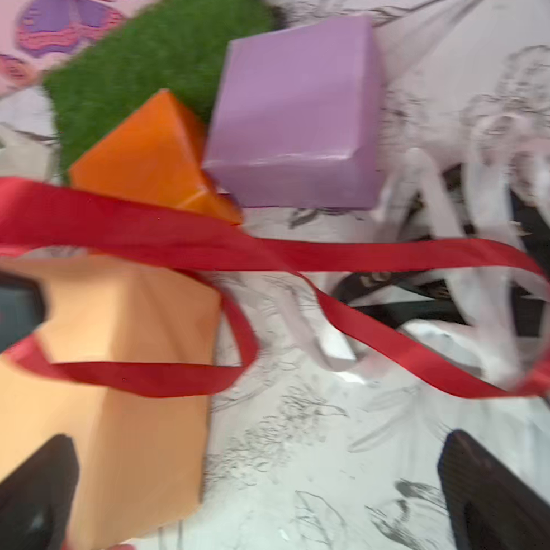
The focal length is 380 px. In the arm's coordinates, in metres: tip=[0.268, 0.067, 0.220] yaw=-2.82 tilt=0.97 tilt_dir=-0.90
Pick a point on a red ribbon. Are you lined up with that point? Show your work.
Red ribbon: at (10, 216)
Where the gripper would land if it went straight down: (389, 436)
Error right in the image ~ -0.086 m
Error up in the image ~ 0.070 m
Image right, in the arm's axes = (cos(yaw), sin(yaw)) = (cos(-2.82), sin(-2.82)) = (-0.949, -0.316)
Image up, in the arm's axes = (-sin(yaw), cos(yaw)) = (0.316, -0.949)
Move = error right * image right + error up * image up = -0.086 * (-0.949, -0.316) + 0.070 * (0.316, -0.949) = (0.104, -0.039) m
Goal = tip + move = (0.268, 0.067) + (0.104, -0.039) = (0.372, 0.028) m
Length of the move = sqrt(0.104**2 + (-0.039)**2) = 0.111 m
Lined up (within 0.02 m)? 0.111 >= 0.02, so no
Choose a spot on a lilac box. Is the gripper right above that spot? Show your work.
Lilac box: at (297, 114)
Where the gripper would land if it went straight down: (389, 436)
Error right in the image ~ -0.030 m
Error up in the image ~ 0.217 m
Image right, in the arm's axes = (cos(yaw), sin(yaw)) = (cos(-2.82), sin(-2.82)) = (-0.949, -0.316)
Image up, in the arm's axes = (-sin(yaw), cos(yaw)) = (0.316, -0.949)
Move = error right * image right + error up * image up = -0.030 * (-0.949, -0.316) + 0.217 * (0.316, -0.949) = (0.097, -0.196) m
Goal = tip + move = (0.268, 0.067) + (0.097, -0.196) = (0.365, -0.129) m
Length of the move = sqrt(0.097**2 + (-0.196)**2) = 0.219 m
Lined up (within 0.02 m)? 0.219 >= 0.02, so no
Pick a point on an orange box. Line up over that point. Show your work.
Orange box: at (144, 165)
Where the gripper would land if it went straight down: (389, 436)
Error right in the image ~ -0.183 m
Error up in the image ~ 0.214 m
Image right, in the arm's axes = (cos(yaw), sin(yaw)) = (cos(-2.82), sin(-2.82)) = (-0.949, -0.316)
Image up, in the arm's axes = (-sin(yaw), cos(yaw)) = (0.316, -0.949)
Move = error right * image right + error up * image up = -0.183 * (-0.949, -0.316) + 0.214 * (0.316, -0.949) = (0.241, -0.145) m
Goal = tip + move = (0.268, 0.067) + (0.241, -0.145) = (0.509, -0.078) m
Length of the move = sqrt(0.241**2 + (-0.145)**2) = 0.281 m
Lined up to begin with (within 0.02 m)? 0.281 >= 0.02, so no
